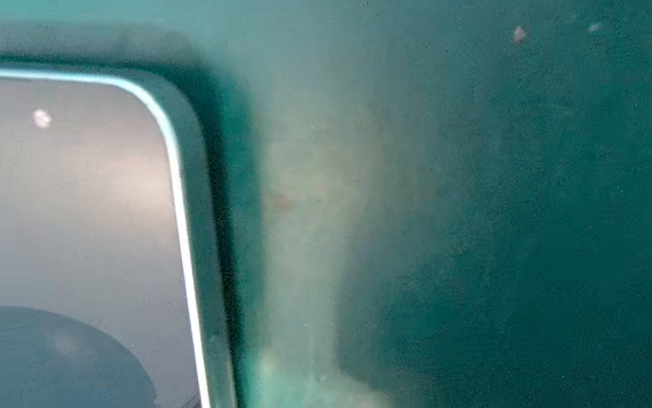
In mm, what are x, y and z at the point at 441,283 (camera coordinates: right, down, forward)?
(21, 13, 104)

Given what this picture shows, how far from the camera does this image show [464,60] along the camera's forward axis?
89mm

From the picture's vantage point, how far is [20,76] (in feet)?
0.40

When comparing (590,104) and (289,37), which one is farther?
(289,37)

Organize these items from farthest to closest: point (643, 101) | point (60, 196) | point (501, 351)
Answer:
point (60, 196) → point (501, 351) → point (643, 101)

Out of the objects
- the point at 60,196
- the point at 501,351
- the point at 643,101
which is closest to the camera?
the point at 643,101

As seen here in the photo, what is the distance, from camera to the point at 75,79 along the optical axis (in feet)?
0.38

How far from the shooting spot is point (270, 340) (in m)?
0.13

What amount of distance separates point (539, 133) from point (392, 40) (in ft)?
0.09

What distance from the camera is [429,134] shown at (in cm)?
9.6

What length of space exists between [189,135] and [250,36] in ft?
0.06

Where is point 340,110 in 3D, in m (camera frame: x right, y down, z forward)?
(0.003, -0.016, 0.103)

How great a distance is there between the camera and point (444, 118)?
0.09 meters

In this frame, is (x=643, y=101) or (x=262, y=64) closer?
(x=643, y=101)

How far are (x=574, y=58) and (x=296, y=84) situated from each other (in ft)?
0.16

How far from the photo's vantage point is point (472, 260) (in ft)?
0.33

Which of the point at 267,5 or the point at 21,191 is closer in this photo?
the point at 267,5

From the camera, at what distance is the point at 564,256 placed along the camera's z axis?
0.297 ft

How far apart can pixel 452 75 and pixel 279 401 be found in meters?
0.08

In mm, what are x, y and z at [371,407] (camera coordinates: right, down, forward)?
(10, 37, 121)

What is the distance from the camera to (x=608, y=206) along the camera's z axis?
0.276ft

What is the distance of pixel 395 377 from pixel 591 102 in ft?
0.21

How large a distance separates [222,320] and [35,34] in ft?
0.21
